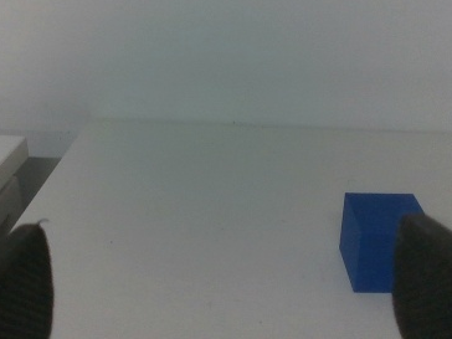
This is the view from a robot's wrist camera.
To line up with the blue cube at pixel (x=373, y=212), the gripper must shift right.
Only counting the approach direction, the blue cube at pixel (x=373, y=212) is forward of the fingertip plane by 24.8 cm.
